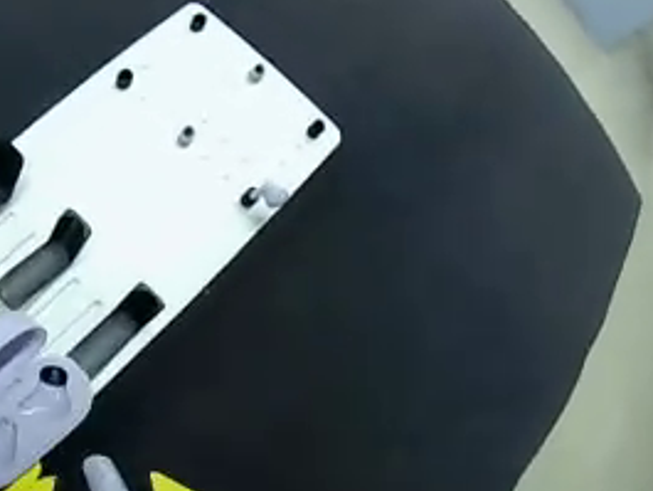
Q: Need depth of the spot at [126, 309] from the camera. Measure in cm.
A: 28.0 centimeters
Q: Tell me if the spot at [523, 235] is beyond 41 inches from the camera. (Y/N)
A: N
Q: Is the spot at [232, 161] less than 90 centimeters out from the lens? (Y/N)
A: Y
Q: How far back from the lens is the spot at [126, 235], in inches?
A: 12.2 inches
